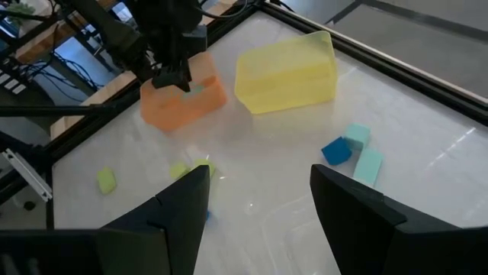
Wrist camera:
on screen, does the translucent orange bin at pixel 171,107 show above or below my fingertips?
Above.
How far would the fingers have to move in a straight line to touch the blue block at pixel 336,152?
12.1 inches.
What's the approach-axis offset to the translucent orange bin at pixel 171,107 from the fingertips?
15.9 inches.
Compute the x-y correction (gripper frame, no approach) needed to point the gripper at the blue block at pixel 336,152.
Right: 5.3 inches, then down: 4.0 inches.
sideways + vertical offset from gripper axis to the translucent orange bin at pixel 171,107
Left: 6.2 inches, then down: 2.7 inches.
